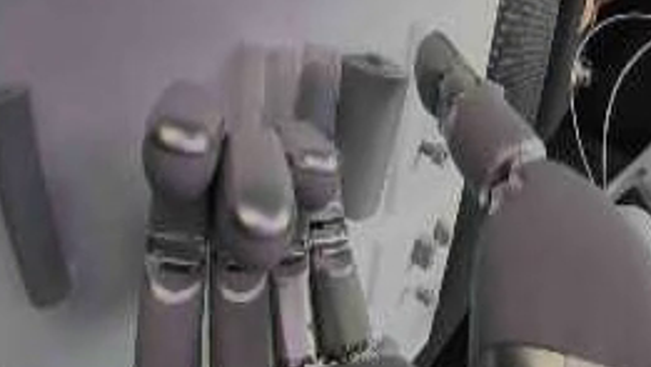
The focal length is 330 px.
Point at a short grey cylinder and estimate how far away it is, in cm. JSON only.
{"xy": [372, 88], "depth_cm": 13.6}
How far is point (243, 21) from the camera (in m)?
0.11
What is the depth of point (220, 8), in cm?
10.4
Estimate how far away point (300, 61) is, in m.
0.14
